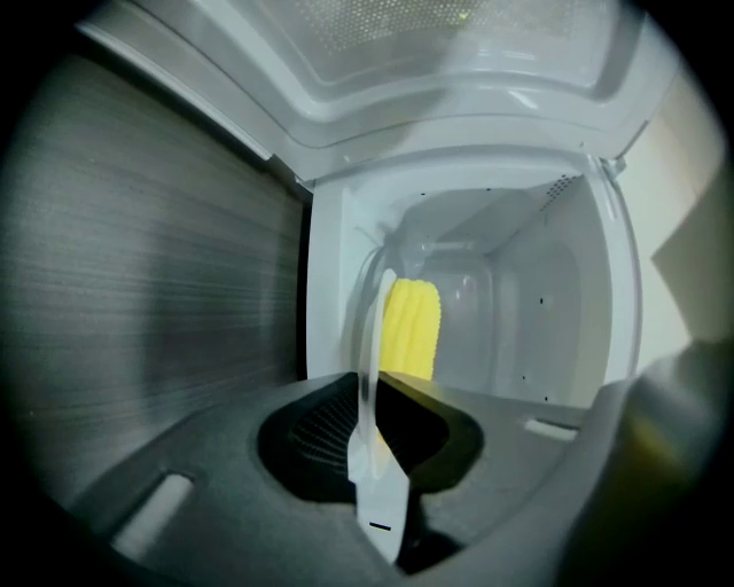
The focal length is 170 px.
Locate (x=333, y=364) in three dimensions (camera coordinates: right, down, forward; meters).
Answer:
(-0.022, 0.047, 0.107)

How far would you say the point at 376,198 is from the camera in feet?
0.43

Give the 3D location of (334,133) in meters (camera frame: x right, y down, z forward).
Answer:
(-0.019, -0.090, 0.077)

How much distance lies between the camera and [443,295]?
1.106 feet

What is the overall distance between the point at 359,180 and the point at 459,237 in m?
0.21

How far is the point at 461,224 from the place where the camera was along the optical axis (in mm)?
213

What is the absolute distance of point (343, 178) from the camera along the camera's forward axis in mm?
112

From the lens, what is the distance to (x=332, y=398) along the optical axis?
0.07 meters

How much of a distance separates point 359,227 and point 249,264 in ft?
0.28

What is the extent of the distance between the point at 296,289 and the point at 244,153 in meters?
0.10

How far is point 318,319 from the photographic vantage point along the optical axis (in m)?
0.11

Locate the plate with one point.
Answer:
[379,492]

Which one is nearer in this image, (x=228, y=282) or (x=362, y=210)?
(x=228, y=282)

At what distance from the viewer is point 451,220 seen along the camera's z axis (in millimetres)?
209

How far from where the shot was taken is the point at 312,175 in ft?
0.36

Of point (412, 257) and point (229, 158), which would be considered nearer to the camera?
point (229, 158)

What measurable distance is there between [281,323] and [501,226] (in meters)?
0.27
